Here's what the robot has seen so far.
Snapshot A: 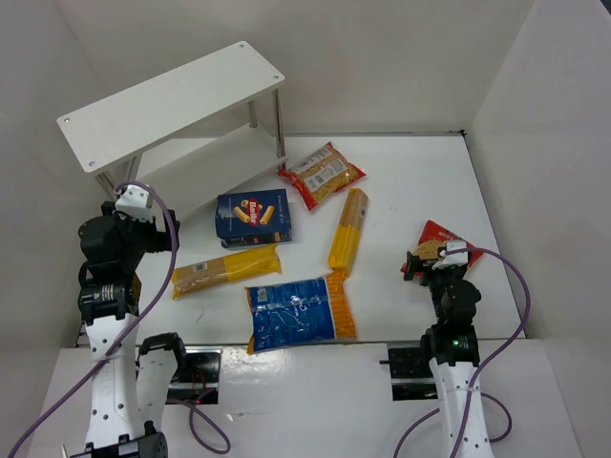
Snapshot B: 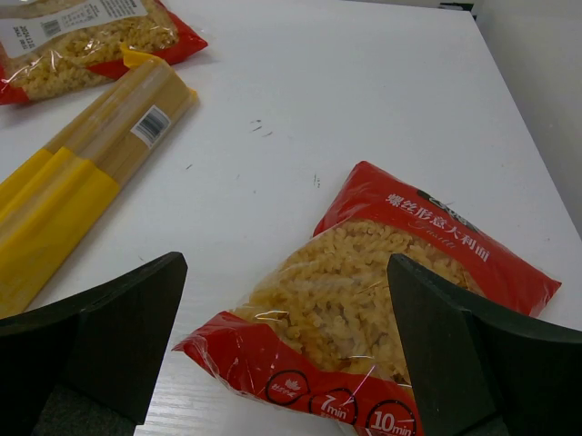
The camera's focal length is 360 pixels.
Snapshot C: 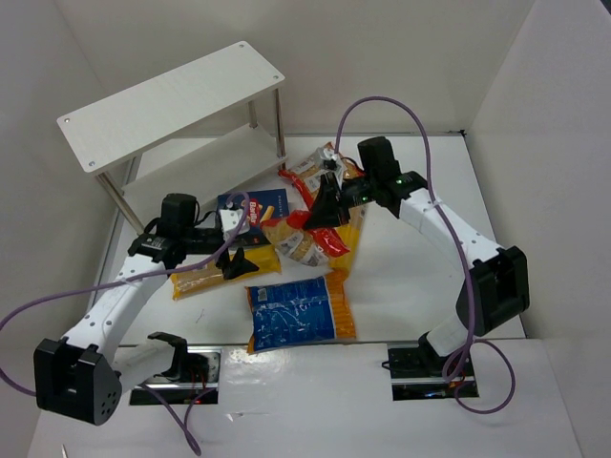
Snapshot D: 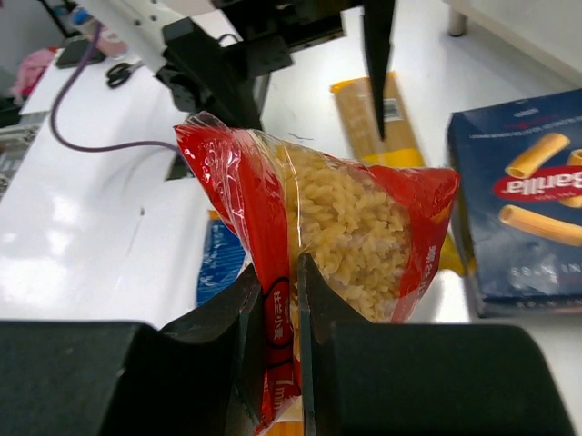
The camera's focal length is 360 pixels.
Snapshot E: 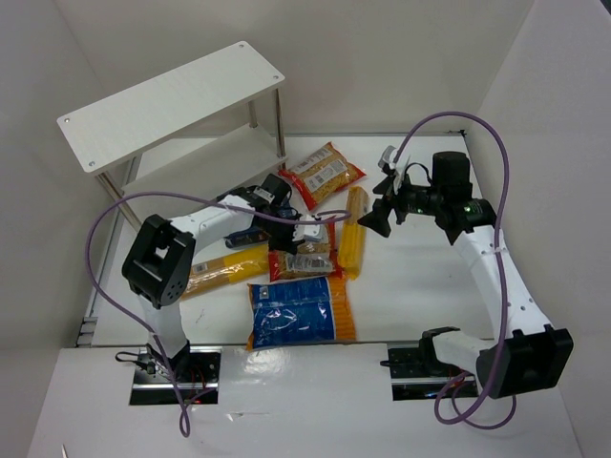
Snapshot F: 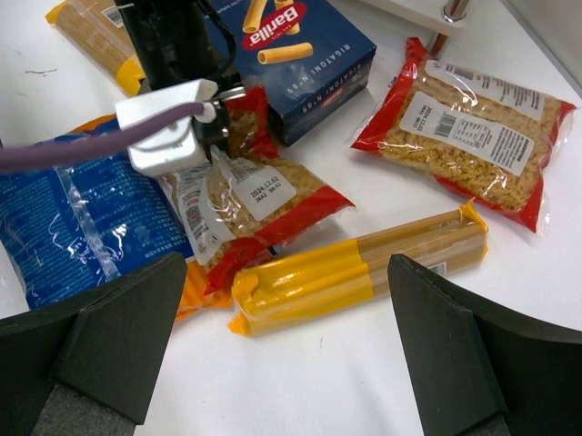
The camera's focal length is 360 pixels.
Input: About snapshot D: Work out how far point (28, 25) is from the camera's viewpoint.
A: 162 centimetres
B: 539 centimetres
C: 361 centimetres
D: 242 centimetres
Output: D
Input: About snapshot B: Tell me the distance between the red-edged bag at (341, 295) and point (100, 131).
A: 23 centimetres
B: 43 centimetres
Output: A
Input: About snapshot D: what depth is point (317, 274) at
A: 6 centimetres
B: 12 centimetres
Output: B
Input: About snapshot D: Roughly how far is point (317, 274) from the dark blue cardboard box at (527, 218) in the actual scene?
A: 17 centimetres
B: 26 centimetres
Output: B
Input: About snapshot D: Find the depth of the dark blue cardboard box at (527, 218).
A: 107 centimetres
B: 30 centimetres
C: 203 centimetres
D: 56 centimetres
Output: B
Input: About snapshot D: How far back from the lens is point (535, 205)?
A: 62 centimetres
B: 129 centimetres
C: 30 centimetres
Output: C
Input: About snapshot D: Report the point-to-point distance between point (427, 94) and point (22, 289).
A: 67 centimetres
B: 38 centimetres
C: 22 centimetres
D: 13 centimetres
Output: A
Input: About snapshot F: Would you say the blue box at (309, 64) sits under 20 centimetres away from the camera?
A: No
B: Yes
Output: A
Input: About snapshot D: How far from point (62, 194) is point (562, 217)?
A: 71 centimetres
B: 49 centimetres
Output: A
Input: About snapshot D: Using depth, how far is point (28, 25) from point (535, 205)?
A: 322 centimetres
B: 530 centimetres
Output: A
